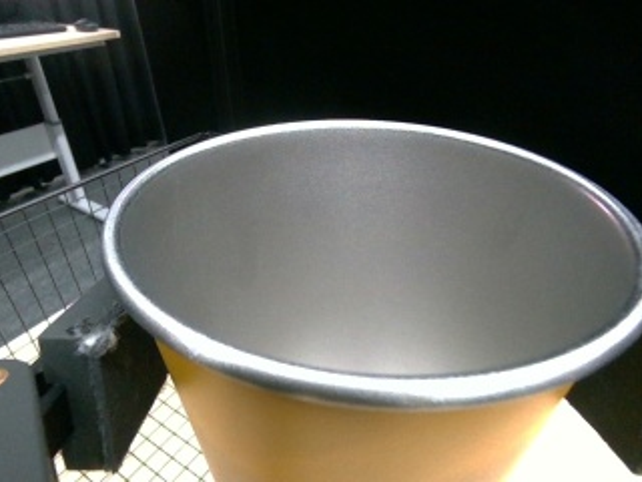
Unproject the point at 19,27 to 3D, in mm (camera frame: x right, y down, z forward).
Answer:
(-1064, -753, 1502)

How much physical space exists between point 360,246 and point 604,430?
0.236 ft

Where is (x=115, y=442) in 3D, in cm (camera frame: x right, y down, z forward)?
(-3.3, 3.3, 7.0)

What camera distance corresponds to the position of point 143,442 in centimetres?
29.9

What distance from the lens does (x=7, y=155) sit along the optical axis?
173.8 centimetres

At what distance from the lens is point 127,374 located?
72 millimetres

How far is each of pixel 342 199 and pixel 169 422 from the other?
0.859 feet

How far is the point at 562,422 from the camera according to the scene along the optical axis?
1.014 ft

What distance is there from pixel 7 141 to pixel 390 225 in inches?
82.24

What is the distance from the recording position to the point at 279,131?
11.0 cm

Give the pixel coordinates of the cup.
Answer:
(380, 262)

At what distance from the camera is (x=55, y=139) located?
5.832 feet

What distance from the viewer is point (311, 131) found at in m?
0.114

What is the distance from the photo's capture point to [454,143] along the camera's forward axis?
10.8 centimetres

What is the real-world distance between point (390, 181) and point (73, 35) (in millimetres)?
1755
